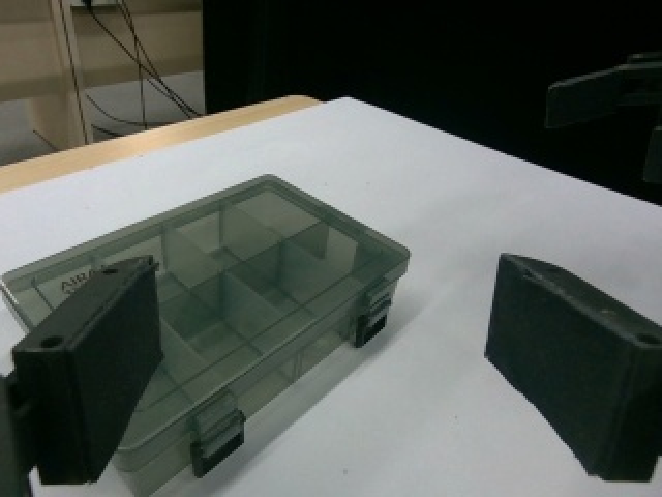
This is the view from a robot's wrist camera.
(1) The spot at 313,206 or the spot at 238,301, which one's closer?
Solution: spot at 238,301
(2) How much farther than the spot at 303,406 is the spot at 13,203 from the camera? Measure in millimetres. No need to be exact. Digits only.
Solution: 109
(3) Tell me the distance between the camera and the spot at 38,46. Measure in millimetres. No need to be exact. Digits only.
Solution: 1391
